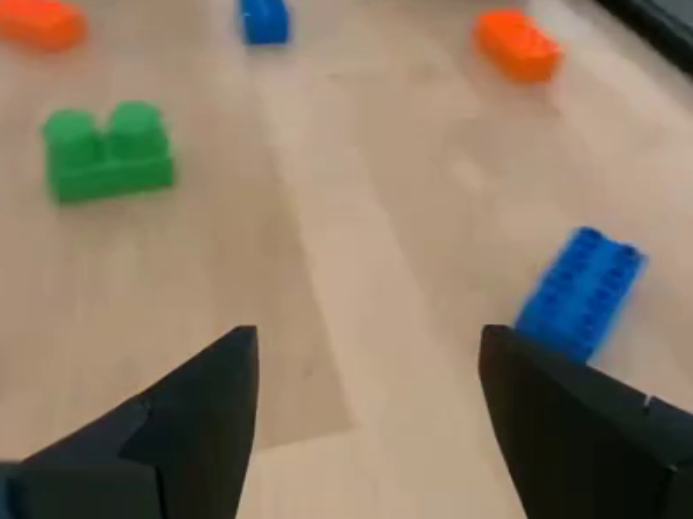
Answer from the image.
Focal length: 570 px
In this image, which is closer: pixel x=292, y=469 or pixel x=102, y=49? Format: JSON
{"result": "pixel x=292, y=469"}
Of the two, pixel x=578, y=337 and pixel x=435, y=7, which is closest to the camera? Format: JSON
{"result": "pixel x=578, y=337"}
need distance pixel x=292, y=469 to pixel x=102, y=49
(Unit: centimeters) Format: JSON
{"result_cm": 32.6}
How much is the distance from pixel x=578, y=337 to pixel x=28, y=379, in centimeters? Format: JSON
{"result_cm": 21.5}
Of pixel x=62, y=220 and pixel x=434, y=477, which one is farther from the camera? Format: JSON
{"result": "pixel x=62, y=220"}
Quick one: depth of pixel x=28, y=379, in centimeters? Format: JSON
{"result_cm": 21.4}
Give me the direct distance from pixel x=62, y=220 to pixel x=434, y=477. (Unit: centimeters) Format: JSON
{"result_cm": 20.9}
